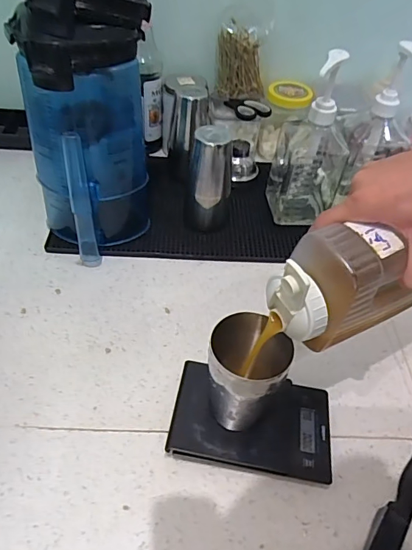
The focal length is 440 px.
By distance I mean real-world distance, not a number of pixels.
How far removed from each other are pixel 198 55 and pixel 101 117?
24.09 inches

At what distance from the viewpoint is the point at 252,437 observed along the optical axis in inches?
19.93

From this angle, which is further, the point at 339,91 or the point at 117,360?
the point at 339,91

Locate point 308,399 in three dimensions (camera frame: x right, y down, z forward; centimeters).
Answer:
(12.8, 15.8, 55.5)

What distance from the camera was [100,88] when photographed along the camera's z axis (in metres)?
0.57

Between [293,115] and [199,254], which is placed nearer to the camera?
[199,254]

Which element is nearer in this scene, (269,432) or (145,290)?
(269,432)

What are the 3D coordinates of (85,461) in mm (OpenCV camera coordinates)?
(-139, 214, 498)

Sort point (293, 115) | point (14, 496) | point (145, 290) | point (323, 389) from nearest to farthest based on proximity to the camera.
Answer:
point (14, 496)
point (323, 389)
point (145, 290)
point (293, 115)

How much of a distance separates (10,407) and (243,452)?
0.29 meters

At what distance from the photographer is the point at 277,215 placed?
0.78 m

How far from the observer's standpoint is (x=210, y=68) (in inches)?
45.80

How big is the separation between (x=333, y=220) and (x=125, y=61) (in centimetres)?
33.8

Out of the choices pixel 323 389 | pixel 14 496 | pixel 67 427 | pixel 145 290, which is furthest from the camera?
pixel 145 290

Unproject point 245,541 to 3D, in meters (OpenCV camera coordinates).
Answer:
(0.041, 0.279, 0.456)

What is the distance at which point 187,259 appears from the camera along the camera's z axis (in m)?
0.73

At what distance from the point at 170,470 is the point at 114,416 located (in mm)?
95

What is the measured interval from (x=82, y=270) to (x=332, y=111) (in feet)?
1.50

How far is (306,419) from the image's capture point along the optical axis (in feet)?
1.77

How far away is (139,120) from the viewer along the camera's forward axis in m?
0.63

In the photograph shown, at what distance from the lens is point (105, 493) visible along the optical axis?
18.67 inches

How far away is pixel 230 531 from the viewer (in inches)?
18.16

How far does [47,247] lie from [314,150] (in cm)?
45.3
